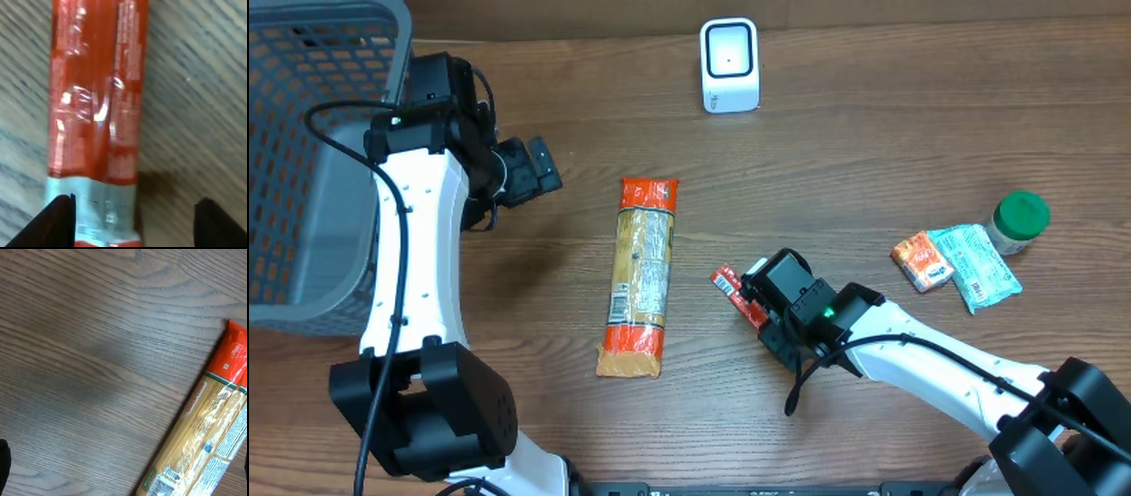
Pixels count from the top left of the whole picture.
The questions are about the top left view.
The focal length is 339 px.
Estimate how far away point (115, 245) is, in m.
0.111
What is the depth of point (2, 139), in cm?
11.3
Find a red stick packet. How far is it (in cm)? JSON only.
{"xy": [99, 62], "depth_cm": 10.5}
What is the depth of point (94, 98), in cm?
10.6
